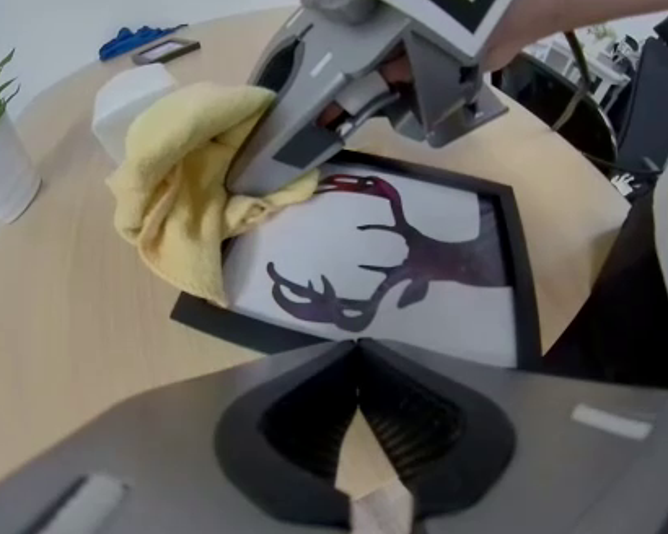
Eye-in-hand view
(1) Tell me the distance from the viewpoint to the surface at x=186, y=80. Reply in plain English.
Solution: Depth: 10.6 inches.
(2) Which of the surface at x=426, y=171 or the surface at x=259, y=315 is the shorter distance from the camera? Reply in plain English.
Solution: The surface at x=259, y=315 is closest.
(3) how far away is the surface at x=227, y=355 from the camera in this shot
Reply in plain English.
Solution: Depth: 5.0 inches.
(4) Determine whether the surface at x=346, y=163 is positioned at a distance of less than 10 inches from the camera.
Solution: Yes.
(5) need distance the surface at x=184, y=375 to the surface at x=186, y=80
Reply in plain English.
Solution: It's about 15.2 inches.
